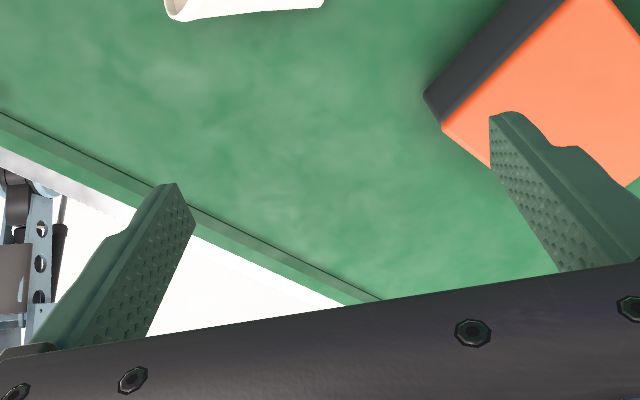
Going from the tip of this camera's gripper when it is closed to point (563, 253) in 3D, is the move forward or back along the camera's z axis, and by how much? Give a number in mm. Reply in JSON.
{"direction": "back", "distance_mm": 54}

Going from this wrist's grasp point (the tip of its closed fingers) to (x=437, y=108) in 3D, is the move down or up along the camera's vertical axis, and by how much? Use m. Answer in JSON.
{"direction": "up", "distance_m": 0.058}

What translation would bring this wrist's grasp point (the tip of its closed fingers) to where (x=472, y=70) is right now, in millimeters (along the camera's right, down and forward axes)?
(103, -81, 144)

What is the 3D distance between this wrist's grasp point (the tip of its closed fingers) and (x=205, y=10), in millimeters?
144

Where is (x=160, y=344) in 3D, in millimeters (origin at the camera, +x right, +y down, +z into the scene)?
(-26, 24, 69)

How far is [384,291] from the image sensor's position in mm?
490

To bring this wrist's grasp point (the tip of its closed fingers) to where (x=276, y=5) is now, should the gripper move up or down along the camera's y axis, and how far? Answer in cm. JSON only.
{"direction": "up", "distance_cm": 11.3}

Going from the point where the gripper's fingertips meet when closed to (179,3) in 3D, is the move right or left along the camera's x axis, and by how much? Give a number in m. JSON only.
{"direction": "left", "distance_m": 0.092}

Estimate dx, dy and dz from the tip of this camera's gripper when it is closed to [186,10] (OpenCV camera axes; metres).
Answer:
(-0.076, -0.094, 0.078)

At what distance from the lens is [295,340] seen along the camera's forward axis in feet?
0.21

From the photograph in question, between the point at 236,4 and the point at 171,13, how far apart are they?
4.3cm

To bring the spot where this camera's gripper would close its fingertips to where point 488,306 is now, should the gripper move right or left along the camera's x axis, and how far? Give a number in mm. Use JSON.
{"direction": "right", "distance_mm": 20}

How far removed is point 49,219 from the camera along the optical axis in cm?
84.1

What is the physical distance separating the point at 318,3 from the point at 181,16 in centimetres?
9.5

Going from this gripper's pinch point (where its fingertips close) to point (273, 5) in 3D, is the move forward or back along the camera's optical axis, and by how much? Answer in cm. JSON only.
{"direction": "forward", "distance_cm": 11.2}

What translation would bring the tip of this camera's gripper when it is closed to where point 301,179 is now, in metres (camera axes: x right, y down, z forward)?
(-0.021, -0.010, 0.236)

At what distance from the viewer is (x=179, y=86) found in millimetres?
329

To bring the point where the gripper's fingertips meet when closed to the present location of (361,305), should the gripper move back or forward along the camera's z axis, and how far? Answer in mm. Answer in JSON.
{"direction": "back", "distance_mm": 86}

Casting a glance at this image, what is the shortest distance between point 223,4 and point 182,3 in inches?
1.81

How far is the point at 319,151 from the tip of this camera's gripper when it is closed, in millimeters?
222
